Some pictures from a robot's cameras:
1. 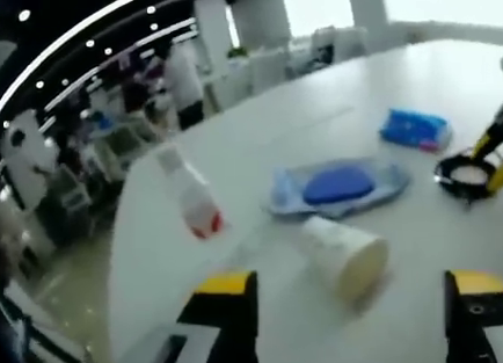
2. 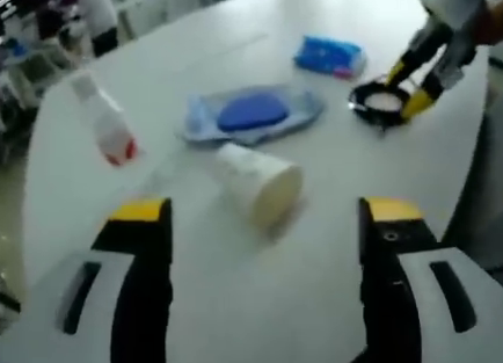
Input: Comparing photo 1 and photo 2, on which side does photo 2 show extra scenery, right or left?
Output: Right.
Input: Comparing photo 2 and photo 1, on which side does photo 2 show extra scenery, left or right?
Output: Right.
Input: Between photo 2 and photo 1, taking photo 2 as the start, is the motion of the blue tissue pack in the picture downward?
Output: Yes.
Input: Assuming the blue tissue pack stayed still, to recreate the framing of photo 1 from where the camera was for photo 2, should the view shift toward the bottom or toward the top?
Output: Toward the top.
